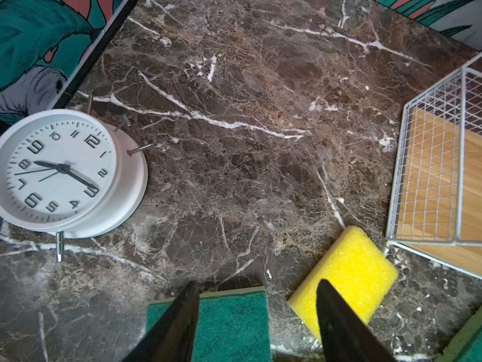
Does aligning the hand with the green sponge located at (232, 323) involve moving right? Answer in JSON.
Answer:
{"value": false}
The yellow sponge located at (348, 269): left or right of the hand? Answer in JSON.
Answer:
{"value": "right"}
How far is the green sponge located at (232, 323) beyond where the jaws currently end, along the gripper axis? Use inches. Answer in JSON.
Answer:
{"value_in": 2.1}
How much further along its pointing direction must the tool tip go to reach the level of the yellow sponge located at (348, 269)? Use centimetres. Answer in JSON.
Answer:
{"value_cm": 9.5}
